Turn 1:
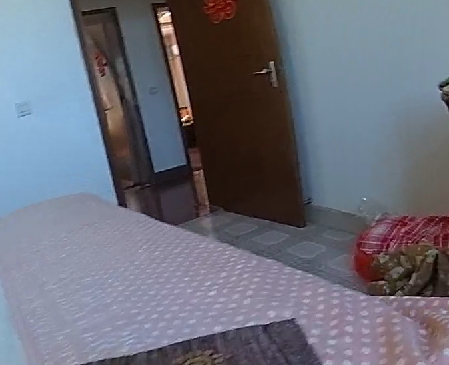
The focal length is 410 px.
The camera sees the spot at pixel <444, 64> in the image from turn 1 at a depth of 1.59 m.
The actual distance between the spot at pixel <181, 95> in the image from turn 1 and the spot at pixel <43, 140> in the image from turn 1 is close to 2.63 m.
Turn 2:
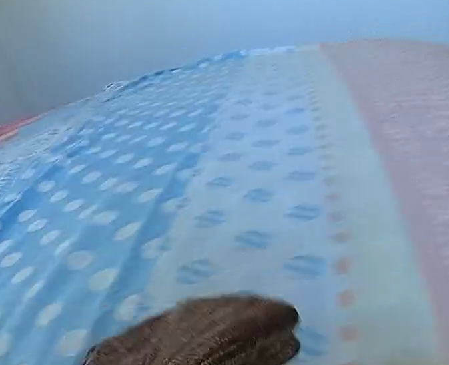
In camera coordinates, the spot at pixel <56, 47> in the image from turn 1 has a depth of 2.31 m.
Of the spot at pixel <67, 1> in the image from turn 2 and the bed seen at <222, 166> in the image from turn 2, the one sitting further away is the spot at pixel <67, 1> in the image from turn 2.
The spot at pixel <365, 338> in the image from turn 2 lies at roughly 0.24 m from the camera.
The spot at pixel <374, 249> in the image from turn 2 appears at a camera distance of 0.31 m.
